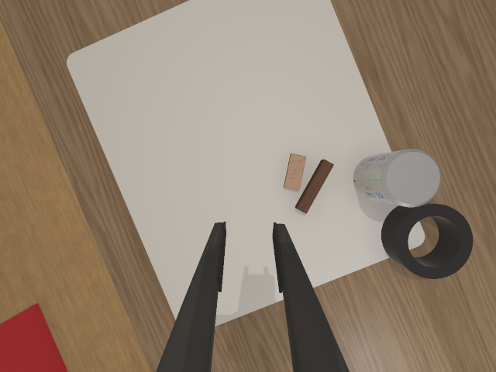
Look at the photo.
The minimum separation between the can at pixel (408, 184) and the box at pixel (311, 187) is 3.9 centimeters.
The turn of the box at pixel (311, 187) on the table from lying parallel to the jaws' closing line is 63°.
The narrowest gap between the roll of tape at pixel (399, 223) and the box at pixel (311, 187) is 12.2 centimeters.
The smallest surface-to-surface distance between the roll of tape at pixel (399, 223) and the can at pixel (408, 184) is 2.3 centimeters.
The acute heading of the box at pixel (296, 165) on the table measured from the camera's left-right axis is 78°.
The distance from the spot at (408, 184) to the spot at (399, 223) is 9.1 centimeters.
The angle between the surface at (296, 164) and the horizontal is 0°.
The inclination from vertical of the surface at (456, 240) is 1°.
